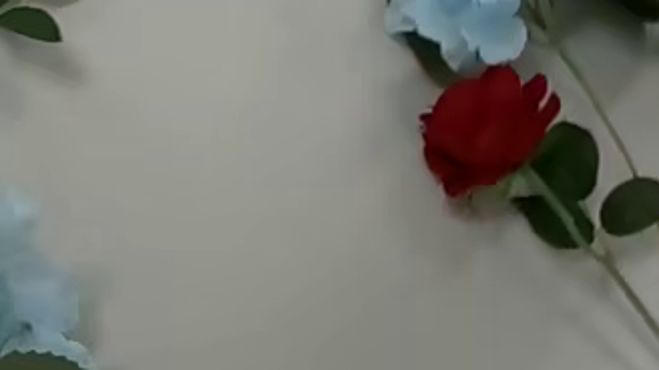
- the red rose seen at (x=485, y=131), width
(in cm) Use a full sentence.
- The span of the red rose seen at (x=485, y=131) from edge to edge is 8.5 cm.
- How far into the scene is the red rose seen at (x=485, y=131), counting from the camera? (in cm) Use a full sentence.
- From where the picture was taken, the red rose seen at (x=485, y=131) is about 46.3 cm away.
